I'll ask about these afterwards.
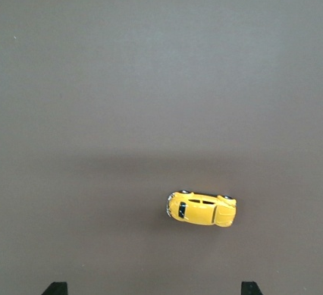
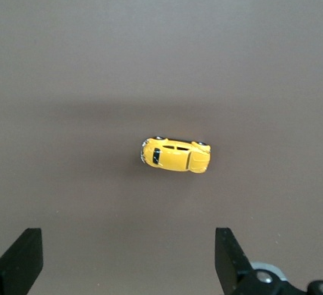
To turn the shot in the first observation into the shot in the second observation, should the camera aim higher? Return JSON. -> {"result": "no"}
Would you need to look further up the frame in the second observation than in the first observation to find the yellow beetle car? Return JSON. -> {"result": "yes"}
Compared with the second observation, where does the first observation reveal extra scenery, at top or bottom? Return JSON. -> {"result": "top"}
